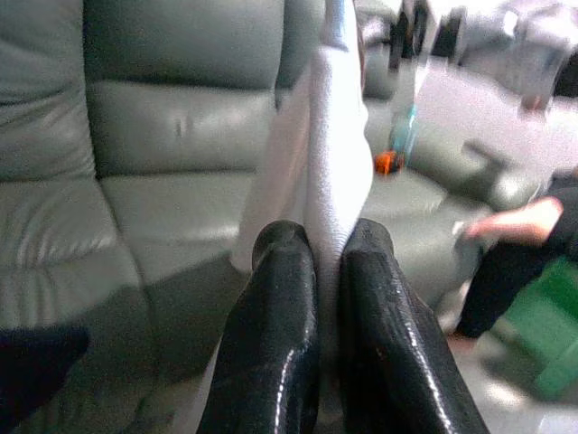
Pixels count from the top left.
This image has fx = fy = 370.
What's the camera depth reading for the point at (157,14)? Tell me briefly. The scene depth at the point at (157,14) is 85.9 centimetres.
Between the point at (64,146) and the point at (539,262), which is at greater depth? Use a full sentence. Given the point at (64,146) and the point at (539,262), the farther one from the lens is the point at (539,262).
What distance separates the point at (130,310) from the camera? Use a full sentence. The picture puts the point at (130,310) at a depth of 56.0 centimetres.
Farther one, the point at (523,213) or the point at (452,54)? Use a full sentence. As for the point at (523,213) and the point at (452,54), the farther away is the point at (523,213).
Estimate the distance between the camera and the point at (554,189). Use a full sentence. The point at (554,189) appears at a camera distance of 110.4 centimetres.
